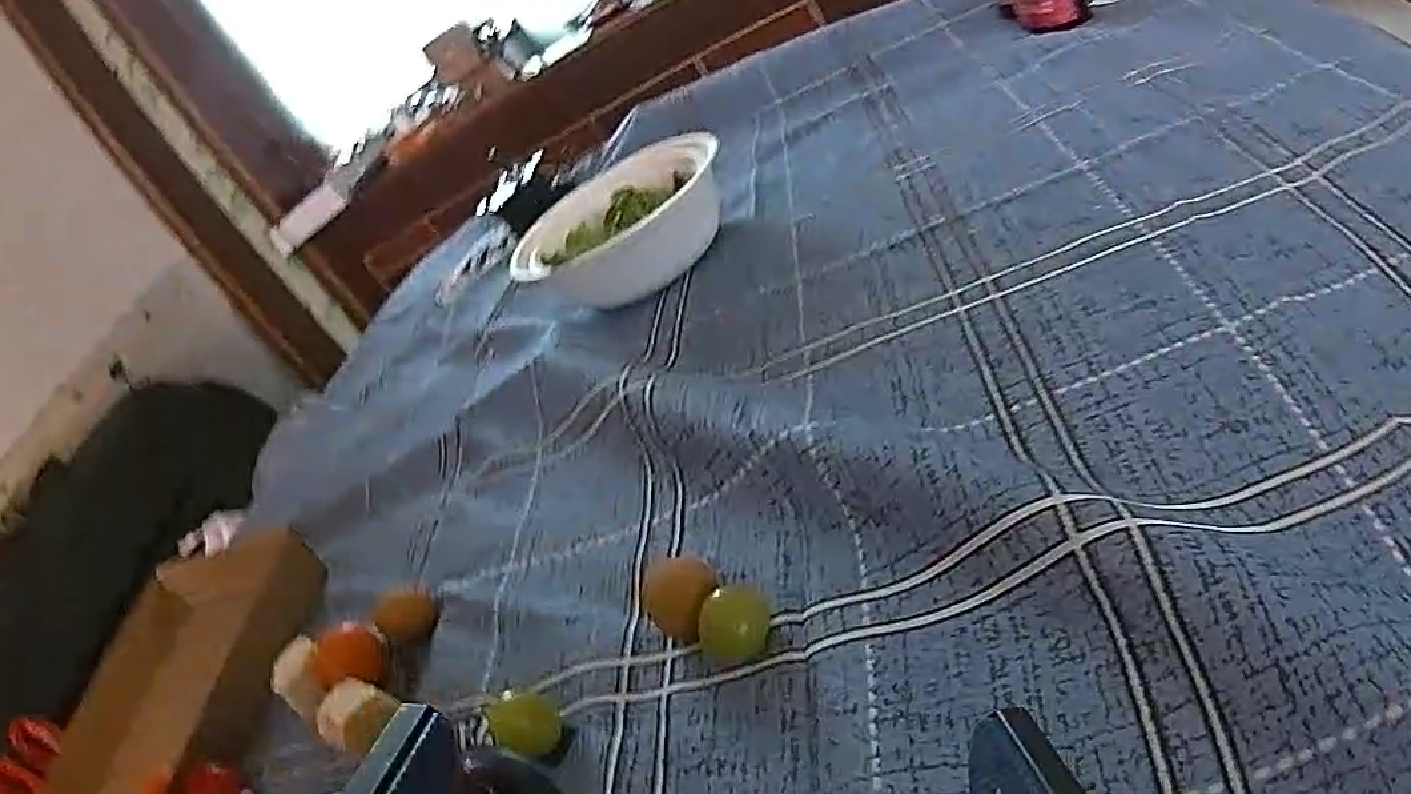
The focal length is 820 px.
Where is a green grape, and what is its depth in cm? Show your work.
Pixel: (525, 726)
Endpoints: (486, 707), (562, 737)
Span in the image = sqrt((562 - 486)^2 + (737 - 707)^2) = 82 px
Physical span: about 2.8 cm
Depth = focal length * physical span / span in the image = 820 * 2.8 / 82 = 28.0 cm
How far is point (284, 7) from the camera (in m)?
1.389
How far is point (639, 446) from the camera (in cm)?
36.2
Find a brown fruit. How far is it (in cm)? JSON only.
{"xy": [680, 582], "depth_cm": 26.5}
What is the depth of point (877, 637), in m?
0.232
